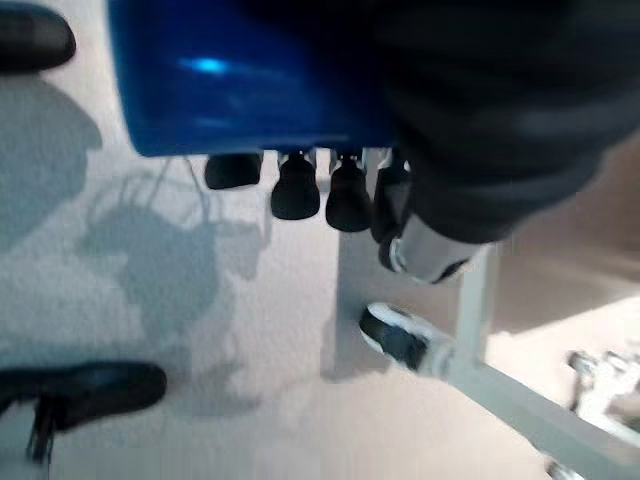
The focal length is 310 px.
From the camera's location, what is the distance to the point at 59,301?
339mm

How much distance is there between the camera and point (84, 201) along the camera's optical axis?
33.1 centimetres

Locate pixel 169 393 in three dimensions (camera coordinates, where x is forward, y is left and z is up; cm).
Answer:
(41.6, 20.9, -18.1)

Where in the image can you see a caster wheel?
[395, 335]

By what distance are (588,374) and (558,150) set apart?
119.3 centimetres

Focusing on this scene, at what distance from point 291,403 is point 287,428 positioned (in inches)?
1.73

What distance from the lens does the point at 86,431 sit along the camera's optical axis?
381 mm

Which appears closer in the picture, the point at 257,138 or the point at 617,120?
the point at 617,120

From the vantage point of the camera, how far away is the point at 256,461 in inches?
19.47

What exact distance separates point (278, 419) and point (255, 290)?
0.221 metres

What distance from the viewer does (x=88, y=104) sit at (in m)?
0.319

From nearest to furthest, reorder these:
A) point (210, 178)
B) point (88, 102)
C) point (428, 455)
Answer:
point (210, 178) → point (88, 102) → point (428, 455)

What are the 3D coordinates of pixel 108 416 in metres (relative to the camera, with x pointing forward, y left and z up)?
(0.353, 0.247, -0.180)

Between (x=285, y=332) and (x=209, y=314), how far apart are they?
0.115m

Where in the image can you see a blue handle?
[241,81]

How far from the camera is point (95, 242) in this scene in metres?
0.342

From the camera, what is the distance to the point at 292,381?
0.495 metres

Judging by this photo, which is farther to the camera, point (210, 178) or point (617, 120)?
point (210, 178)

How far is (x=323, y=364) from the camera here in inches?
20.35
